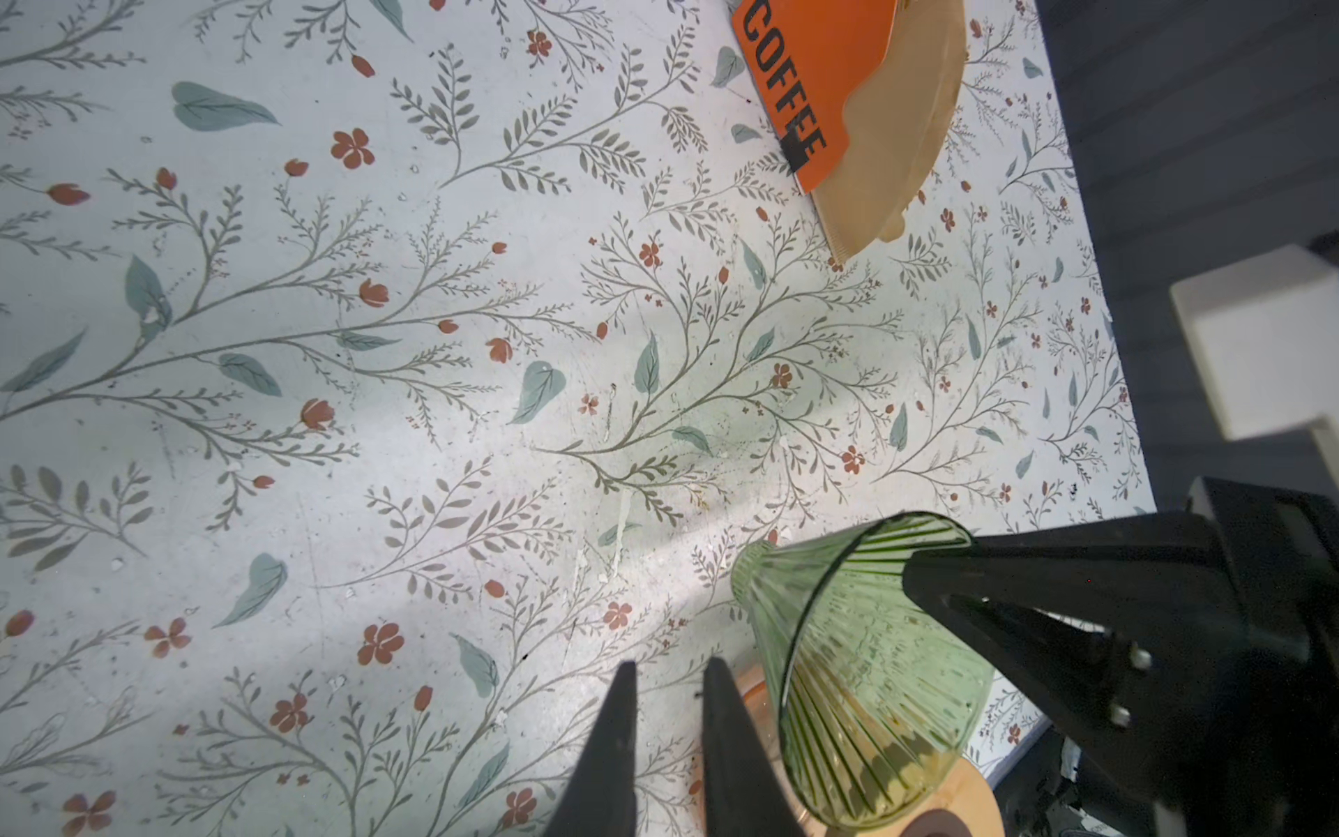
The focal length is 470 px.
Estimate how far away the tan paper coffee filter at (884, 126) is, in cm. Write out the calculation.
Physical size ≈ 5.6 cm
Endpoints: (844, 111), (942, 147)
Size in pixels = √((942 - 844)² + (147 - 111)²) = 104 px
Distance from the camera = focal length × physical size / size in pixels = 470 × 5.6 / 104 = 25.3 cm
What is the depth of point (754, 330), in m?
0.289
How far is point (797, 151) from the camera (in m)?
0.299
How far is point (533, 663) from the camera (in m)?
0.223
